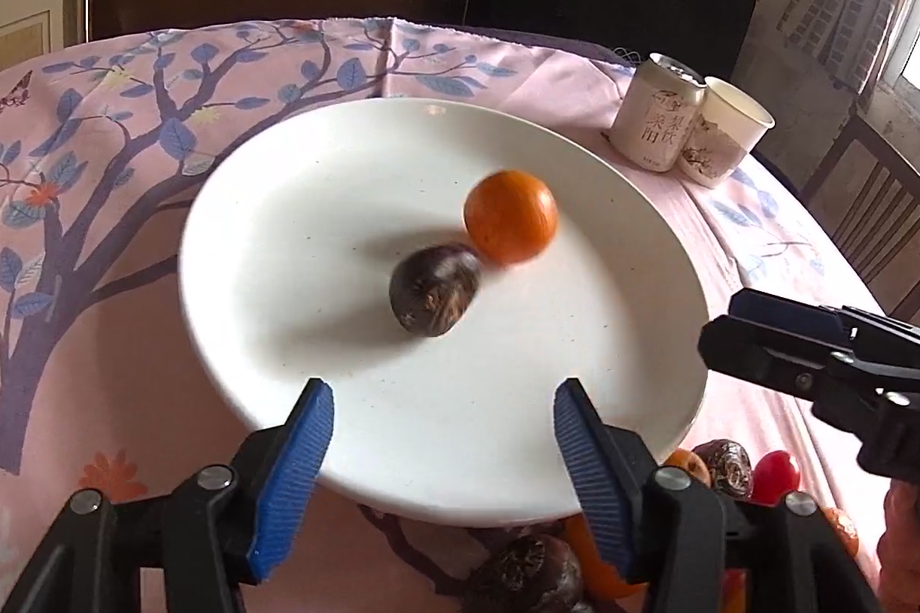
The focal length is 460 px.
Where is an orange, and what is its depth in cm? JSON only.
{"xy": [509, 211], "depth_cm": 21.5}
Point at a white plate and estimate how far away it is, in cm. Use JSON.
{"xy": [296, 235], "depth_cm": 22.4}
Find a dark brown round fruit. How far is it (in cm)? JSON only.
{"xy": [530, 581], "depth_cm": 11.2}
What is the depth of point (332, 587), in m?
0.13
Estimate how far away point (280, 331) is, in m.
0.19
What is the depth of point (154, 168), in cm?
24.4
